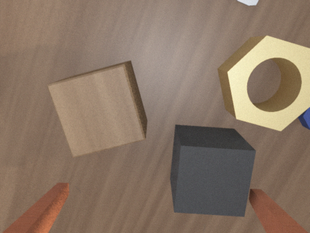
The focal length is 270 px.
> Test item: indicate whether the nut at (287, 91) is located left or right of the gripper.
Right.
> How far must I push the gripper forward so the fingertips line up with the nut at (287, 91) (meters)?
0.012 meters.
